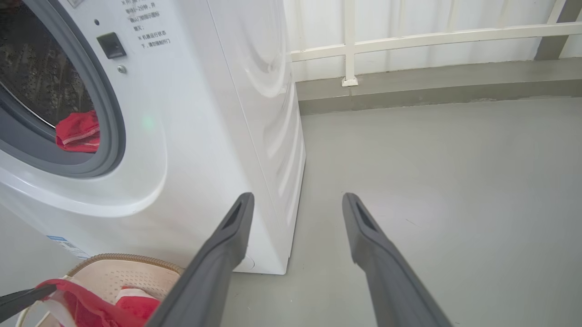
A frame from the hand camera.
Estimate the distance that separates pixel [98, 221] and pixel [231, 103].
(A) 41 centimetres
(B) 69 centimetres
(C) 115 centimetres

A

Estimate the distance that separates pixel [185, 299] and pixel [243, 240].
(A) 2 centimetres
(B) 3 centimetres
(C) 7 centimetres
(D) 1 centimetre

B

Estimate the distance that separates pixel [491, 205] and pixel [261, 81].
(A) 39 centimetres
(B) 63 centimetres
(C) 24 centimetres
(D) 15 centimetres

B

quick q: pixel [98, 221] under 20 centimetres from the cam?
(A) No
(B) Yes

A

